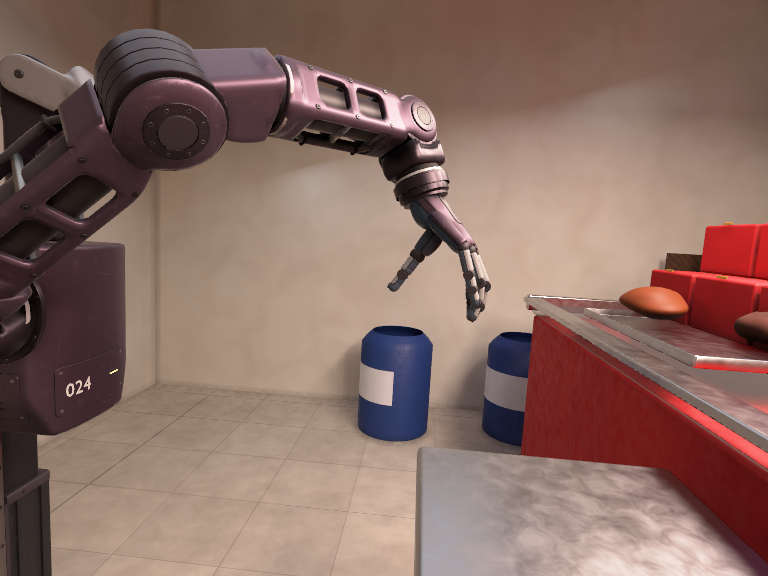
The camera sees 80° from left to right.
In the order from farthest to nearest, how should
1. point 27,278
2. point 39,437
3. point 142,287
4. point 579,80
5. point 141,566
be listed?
point 142,287 → point 579,80 → point 39,437 → point 141,566 → point 27,278

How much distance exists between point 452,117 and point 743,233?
6.909 ft

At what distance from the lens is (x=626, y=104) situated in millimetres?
3321

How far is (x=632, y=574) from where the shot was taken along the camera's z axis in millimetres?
717

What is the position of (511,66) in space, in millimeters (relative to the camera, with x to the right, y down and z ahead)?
(940, -1634, 3358)

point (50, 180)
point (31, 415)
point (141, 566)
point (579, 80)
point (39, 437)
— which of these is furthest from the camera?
point (579, 80)

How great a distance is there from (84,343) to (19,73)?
0.317 m

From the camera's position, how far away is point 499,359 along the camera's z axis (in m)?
3.097

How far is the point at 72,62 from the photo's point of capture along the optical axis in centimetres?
275.7

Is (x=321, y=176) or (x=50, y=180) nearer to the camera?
(x=50, y=180)

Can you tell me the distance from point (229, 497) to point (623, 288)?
304.0cm

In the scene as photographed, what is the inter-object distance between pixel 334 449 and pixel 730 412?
2337 mm

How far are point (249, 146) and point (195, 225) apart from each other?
2.542ft

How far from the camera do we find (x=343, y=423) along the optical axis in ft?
10.748

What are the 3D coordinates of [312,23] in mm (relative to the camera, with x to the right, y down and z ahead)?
(-541, -2000, 3444)

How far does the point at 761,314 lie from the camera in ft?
4.722

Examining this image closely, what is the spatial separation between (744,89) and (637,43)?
82.3 centimetres

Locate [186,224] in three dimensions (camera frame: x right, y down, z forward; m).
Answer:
(-1.603, -0.516, 3.697)

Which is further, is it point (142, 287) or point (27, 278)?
point (142, 287)

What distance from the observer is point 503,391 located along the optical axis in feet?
10.100

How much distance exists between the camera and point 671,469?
116.3 centimetres

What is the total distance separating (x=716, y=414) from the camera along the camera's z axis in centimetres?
93.1

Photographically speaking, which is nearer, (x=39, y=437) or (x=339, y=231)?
(x=39, y=437)
